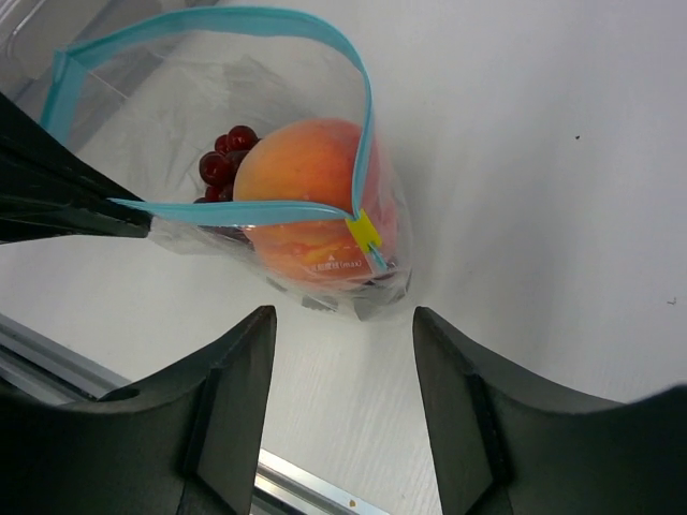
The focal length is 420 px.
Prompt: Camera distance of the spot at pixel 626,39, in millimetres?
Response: Close to 285 mm.

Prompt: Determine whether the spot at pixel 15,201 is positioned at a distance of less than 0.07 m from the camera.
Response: No.

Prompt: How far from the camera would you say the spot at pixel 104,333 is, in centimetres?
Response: About 37.5 cm.

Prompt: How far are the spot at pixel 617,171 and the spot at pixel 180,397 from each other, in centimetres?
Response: The distance is about 29.9 cm.

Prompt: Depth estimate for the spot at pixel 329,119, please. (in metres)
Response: Somewhere near 0.186 m.

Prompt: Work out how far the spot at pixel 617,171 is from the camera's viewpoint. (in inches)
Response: Looks like 10.7 in.

